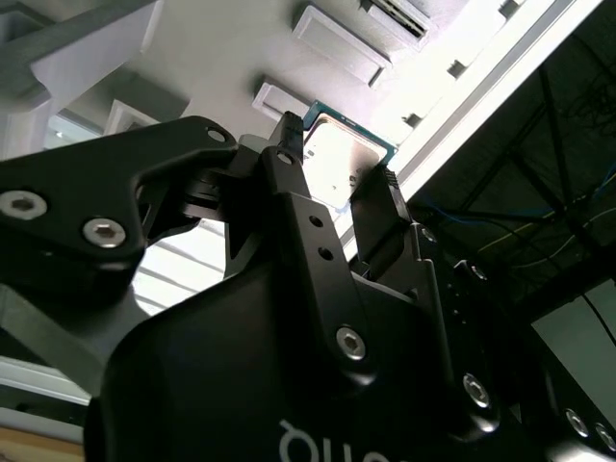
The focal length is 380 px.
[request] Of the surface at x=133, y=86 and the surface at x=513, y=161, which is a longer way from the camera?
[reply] the surface at x=513, y=161
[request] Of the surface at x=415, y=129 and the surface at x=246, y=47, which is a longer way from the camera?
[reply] the surface at x=415, y=129
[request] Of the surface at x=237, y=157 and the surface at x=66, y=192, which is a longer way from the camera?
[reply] the surface at x=237, y=157
